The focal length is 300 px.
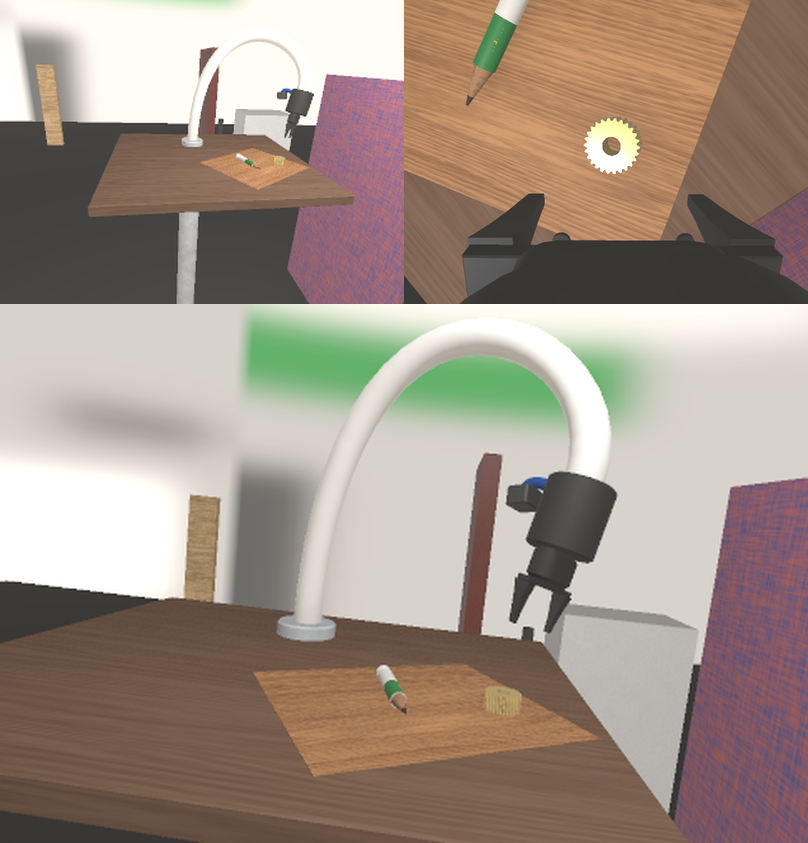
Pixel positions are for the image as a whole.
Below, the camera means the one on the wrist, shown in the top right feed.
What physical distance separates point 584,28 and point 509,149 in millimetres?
113

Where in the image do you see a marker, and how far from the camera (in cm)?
(505, 20), 21.1 cm

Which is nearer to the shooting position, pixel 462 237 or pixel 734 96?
pixel 734 96

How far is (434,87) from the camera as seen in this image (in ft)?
0.825

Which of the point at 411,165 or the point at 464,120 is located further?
the point at 411,165

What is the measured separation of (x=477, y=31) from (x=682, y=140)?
0.181m

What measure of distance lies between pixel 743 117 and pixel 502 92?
182 millimetres

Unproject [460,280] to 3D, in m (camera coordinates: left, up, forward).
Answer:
(0.136, -0.120, 0.282)

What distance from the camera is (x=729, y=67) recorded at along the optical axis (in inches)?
7.83

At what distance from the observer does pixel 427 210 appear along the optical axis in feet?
0.906

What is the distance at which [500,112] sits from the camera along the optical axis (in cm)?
24.2

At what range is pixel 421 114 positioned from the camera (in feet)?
0.850

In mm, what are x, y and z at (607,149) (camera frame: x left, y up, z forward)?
(-1, 2, 219)

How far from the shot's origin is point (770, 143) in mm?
202

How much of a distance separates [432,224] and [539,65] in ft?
0.589

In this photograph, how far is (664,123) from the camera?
21.4cm

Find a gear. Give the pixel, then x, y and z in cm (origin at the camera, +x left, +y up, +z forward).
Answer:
(603,149), at (0.2, 0.2, 21.0)

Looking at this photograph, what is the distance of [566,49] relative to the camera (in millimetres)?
221
